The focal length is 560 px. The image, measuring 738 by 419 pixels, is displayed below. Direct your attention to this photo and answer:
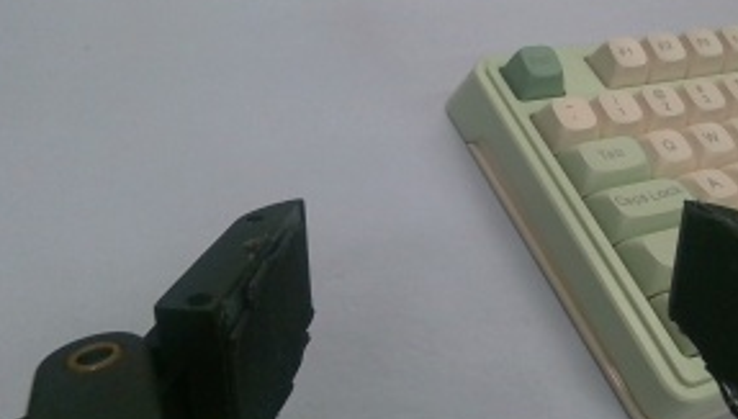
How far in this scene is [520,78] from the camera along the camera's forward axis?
195mm

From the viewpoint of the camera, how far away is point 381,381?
15.3 cm

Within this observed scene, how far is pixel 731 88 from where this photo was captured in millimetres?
195

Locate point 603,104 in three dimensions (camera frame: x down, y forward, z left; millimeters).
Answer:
(-36, 184, -80)

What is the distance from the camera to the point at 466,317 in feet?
0.55

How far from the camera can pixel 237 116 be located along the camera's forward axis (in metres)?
0.23

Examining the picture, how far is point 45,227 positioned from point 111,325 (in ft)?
0.15

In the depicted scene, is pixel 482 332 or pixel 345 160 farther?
pixel 345 160

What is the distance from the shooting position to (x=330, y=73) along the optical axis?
9.94 inches

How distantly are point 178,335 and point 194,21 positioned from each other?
238 millimetres

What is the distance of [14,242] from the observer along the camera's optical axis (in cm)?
18.5

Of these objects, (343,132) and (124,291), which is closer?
(124,291)

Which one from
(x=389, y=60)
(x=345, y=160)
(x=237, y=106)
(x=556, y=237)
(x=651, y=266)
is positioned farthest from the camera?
(x=389, y=60)

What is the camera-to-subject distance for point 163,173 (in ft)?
0.68

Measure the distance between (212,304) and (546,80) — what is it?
15.9cm

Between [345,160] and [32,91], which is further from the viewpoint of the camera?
[32,91]

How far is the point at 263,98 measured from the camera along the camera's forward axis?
23.8 centimetres

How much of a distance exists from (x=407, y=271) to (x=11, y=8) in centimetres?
22.9

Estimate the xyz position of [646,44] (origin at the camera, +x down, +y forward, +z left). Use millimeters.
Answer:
(-64, 208, -108)

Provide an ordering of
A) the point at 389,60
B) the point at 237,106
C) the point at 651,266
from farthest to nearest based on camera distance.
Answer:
the point at 389,60, the point at 237,106, the point at 651,266

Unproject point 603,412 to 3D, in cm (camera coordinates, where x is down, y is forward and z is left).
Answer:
(5.6, 14.6, -6.5)

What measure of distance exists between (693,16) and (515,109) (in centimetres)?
19.3

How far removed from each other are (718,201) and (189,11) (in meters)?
0.25
